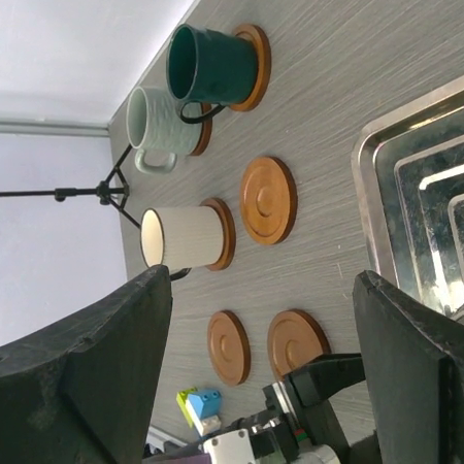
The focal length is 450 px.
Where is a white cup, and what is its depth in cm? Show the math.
Location: (180, 231)
Edges: (140, 240), (224, 237)
Size in the image = sqrt((224 - 140)**2 + (240 - 237)**2) = 84 px
Physical size ~ 12.1 cm
Distance = focal length * physical size / size in the image = 450 * 12.1 / 84 = 64.8 cm
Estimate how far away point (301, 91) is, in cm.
49.5
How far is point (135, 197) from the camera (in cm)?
96.1
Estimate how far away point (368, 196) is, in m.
0.414
